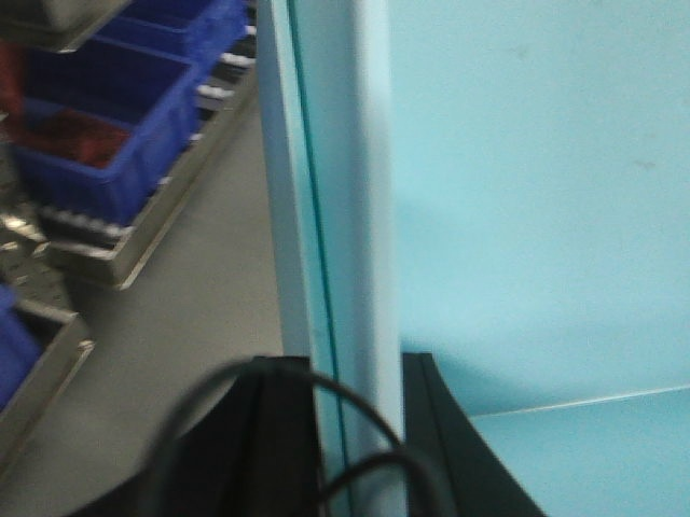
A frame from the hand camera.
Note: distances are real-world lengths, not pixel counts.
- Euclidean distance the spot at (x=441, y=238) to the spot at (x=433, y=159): 28 mm
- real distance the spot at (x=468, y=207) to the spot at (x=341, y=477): 116 mm
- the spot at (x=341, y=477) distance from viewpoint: 82 mm
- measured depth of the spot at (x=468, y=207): 179 mm
